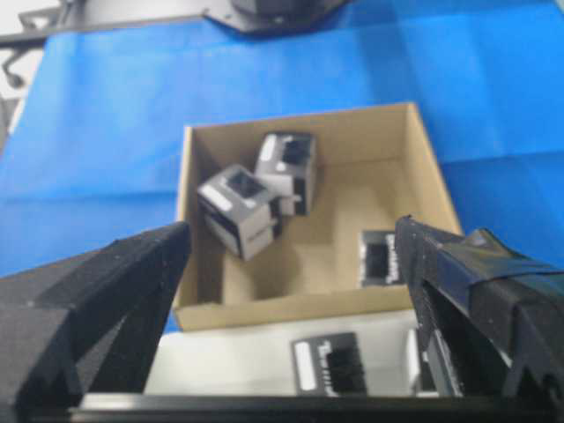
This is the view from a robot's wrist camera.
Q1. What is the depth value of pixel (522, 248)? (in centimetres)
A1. 49.9 cm

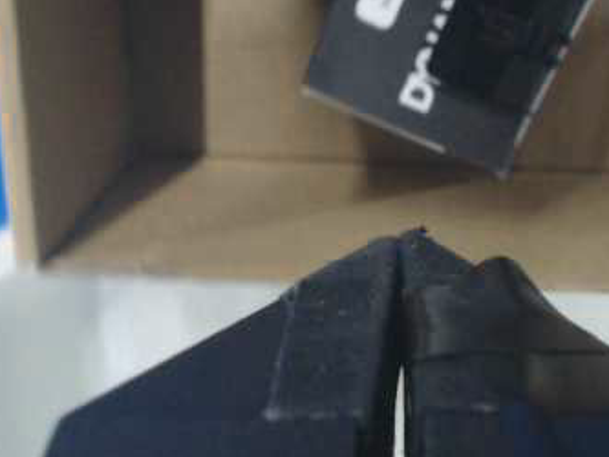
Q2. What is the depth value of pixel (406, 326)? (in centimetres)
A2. 12.7 cm

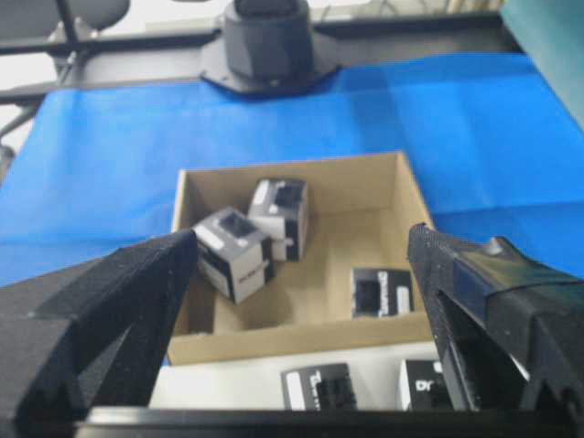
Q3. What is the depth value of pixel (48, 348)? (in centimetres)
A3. 8.2 cm

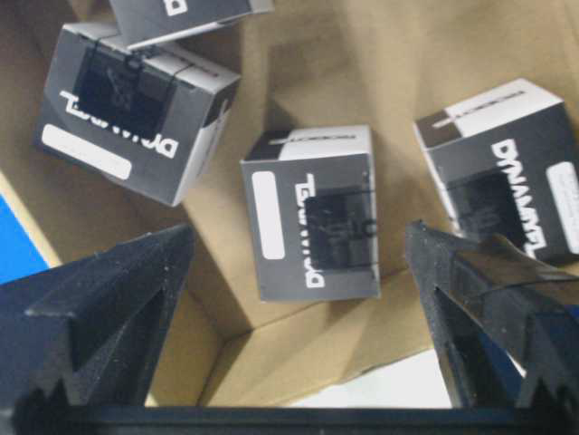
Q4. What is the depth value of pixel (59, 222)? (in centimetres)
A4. 22.5 cm

